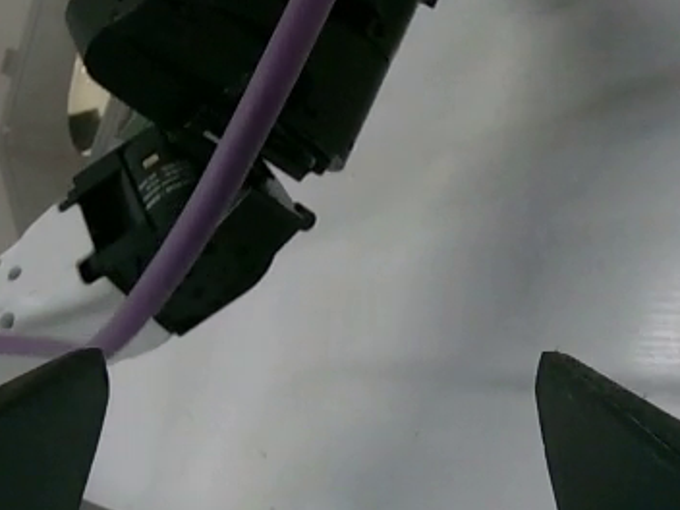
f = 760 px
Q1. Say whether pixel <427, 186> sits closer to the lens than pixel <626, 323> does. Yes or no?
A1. no

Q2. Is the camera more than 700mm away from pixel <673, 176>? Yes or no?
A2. no

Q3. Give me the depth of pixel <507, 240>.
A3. 397mm

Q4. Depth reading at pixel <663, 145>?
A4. 332mm

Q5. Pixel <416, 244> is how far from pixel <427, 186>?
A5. 35mm

